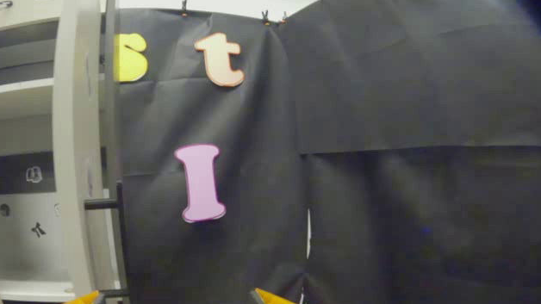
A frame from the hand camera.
Work out which of pixel (329, 168) and pixel (9, 66) is closer to the camera. pixel (9, 66)
What's the depth of pixel (142, 267) in this frame? [inches] Leave out the unit. 34.9
Between pixel (15, 77) and pixel (271, 21), what's closest to the camera? pixel (15, 77)
